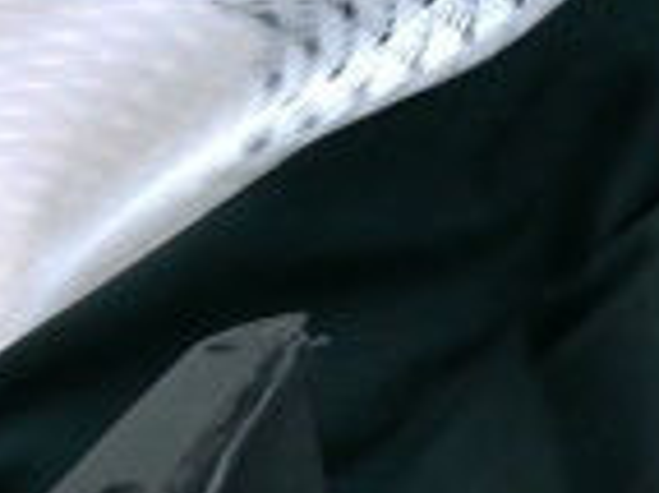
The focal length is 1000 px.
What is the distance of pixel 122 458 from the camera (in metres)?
0.078

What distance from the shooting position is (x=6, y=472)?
17.7 cm

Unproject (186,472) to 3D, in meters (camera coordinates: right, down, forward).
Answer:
(-0.010, 0.016, 0.076)

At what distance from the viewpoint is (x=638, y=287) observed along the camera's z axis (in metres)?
0.173

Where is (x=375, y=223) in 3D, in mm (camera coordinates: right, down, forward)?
(9, -4, 189)

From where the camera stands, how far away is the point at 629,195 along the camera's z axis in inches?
7.35

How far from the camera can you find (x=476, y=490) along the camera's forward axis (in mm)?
167

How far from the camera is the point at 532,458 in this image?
0.560ft

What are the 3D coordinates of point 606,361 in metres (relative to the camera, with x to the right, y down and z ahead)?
(0.049, 0.020, 0.172)

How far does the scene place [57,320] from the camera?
182mm

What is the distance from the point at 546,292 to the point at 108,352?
0.078 meters

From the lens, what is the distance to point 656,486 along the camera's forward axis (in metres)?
0.159

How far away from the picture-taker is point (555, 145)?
19.2 centimetres
